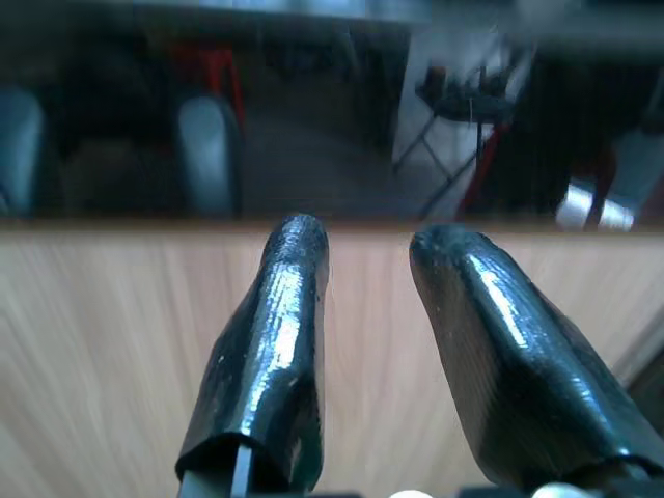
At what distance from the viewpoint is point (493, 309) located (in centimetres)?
6.3

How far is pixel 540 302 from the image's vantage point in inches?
2.53

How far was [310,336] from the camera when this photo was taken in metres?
0.06

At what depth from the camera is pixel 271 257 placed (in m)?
0.08

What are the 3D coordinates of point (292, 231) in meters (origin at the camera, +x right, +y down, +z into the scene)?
(-0.009, -0.002, 0.088)

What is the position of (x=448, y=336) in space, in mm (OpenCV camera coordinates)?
(21, 18, 78)

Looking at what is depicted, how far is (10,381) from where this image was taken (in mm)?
327

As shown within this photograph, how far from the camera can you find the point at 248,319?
6.2 cm

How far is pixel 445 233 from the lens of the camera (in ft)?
0.28

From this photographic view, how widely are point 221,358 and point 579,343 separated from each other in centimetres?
5.1

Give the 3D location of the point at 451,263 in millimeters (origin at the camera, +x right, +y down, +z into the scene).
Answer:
(21, 4, 75)

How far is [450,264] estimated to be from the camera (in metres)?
0.08

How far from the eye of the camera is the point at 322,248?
0.290ft
